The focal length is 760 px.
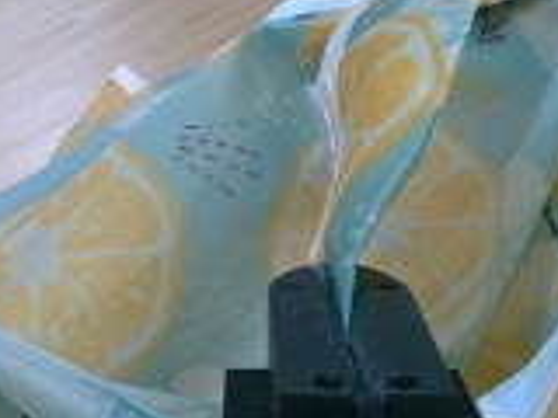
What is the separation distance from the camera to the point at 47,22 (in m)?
0.440

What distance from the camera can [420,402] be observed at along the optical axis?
78 mm

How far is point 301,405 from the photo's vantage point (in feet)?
0.257

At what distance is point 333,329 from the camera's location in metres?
0.093

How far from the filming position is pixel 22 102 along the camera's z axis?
1.224 feet

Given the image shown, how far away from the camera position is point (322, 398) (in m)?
0.078

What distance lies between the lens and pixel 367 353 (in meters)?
0.087

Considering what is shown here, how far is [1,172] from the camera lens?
0.329 meters
